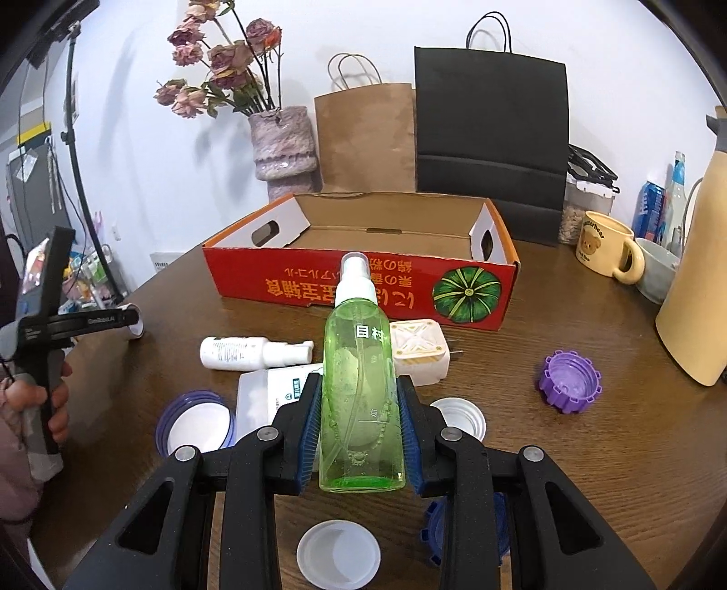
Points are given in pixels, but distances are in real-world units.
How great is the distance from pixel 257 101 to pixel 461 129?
37.3cm

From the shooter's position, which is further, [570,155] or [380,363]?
[570,155]

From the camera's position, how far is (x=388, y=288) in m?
0.241

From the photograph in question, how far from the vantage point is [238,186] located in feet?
2.196

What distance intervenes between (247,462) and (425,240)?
397mm

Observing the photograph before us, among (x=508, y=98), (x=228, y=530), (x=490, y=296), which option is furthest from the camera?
(x=508, y=98)

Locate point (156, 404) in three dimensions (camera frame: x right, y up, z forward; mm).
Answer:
(-181, -85, 189)

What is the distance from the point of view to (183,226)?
2.733ft

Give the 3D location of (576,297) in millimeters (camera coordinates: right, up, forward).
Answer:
(266, 13, 266)

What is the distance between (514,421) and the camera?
16.1cm

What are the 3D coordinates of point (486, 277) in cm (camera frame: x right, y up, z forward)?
(10.2, 2.4, 20.6)

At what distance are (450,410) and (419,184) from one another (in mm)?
378

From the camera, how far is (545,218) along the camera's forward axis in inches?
14.46

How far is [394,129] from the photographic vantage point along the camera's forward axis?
41.9 centimetres

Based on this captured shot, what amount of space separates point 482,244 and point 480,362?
176 millimetres

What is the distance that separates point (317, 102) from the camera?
0.450 metres

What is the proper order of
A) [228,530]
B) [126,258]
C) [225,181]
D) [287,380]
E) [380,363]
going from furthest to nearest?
1. [126,258]
2. [225,181]
3. [287,380]
4. [380,363]
5. [228,530]

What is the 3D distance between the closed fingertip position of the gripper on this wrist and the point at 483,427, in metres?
0.084

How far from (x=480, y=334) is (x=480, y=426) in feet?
0.351

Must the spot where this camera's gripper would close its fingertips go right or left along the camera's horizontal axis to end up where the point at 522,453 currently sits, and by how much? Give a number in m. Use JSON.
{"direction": "right", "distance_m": 0.046}

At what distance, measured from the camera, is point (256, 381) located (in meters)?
0.156

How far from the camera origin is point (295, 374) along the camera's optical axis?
0.160 metres

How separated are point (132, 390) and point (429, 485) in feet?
0.924

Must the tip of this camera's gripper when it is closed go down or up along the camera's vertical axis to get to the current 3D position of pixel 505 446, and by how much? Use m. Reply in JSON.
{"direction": "down", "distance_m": 0.054}

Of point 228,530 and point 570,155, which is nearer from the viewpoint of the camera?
point 228,530

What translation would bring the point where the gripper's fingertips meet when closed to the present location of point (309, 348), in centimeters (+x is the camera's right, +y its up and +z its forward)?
(-4.0, 0.5, 8.1)

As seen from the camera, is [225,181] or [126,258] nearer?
[225,181]
